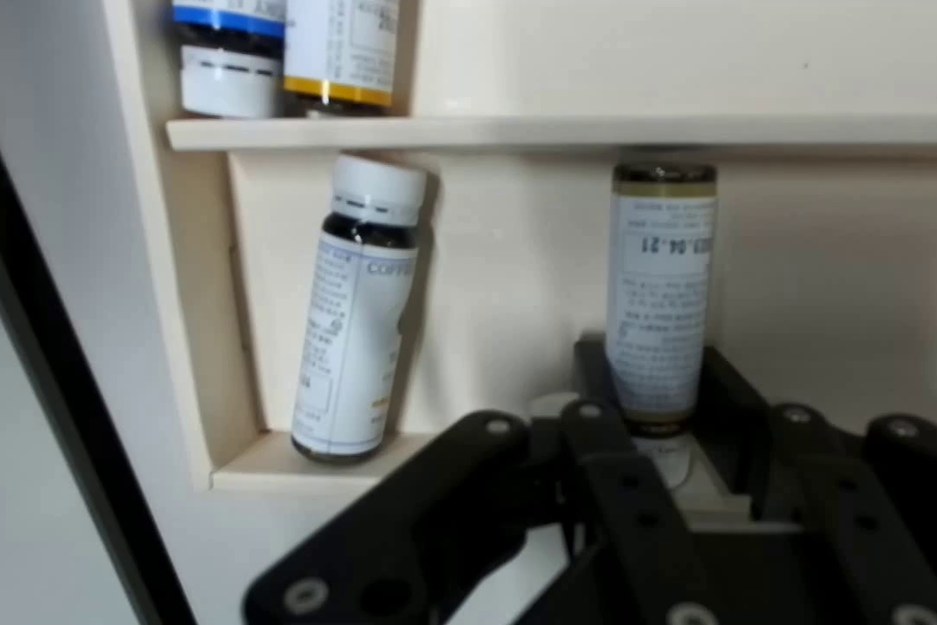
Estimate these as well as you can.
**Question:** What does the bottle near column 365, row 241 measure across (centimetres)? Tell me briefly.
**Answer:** A grasp on the bottle near column 365, row 241 requires a jaw opening of about 2.2cm.

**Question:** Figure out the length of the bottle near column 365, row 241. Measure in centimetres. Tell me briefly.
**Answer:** In real life, the bottle near column 365, row 241 is about 7.9cm long.

